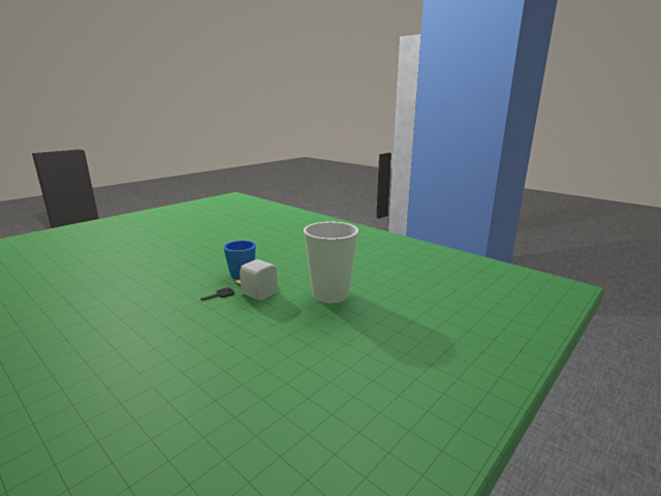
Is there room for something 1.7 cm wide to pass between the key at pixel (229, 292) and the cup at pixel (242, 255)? yep
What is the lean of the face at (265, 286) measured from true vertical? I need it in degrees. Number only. 0
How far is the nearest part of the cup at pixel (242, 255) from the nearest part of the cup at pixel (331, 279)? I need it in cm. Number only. 9.5
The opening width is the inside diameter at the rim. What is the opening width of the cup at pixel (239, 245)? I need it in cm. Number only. 4.1
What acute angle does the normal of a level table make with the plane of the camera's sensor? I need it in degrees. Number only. 21
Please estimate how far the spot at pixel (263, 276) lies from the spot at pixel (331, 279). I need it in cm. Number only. 8.9
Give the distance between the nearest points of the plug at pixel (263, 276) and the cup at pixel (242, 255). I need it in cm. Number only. 1.8
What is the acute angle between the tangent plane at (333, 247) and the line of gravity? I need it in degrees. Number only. 7
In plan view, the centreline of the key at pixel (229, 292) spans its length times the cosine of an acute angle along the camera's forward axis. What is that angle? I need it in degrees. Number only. 55
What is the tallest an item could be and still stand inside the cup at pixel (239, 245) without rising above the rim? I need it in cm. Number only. 4.5
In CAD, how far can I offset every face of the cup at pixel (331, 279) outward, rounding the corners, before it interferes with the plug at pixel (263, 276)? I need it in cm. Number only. 4.4
